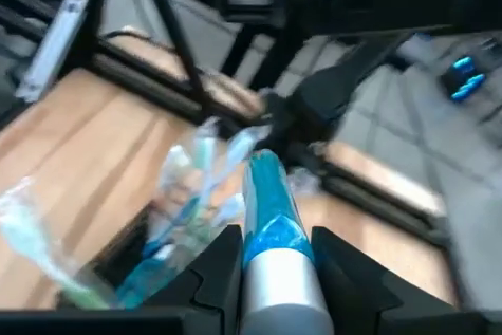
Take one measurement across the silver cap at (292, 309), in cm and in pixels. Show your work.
Physical size ≈ 1.9 cm
Opposite edges: (242, 309), (327, 309)
Size in the image = 327 - 242 = 85 px
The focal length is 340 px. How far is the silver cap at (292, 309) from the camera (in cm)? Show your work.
Distance from the camera = focal length * physical size / size in the image = 340 * 1.9 / 85 = 7.6 cm
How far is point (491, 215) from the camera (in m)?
3.017
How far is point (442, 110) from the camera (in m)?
4.183
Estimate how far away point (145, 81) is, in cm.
55.4
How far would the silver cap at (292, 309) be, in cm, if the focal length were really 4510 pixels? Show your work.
Distance from the camera = focal length * physical size / size in the image = 4510 * 1.9 / 85 = 100.8 cm
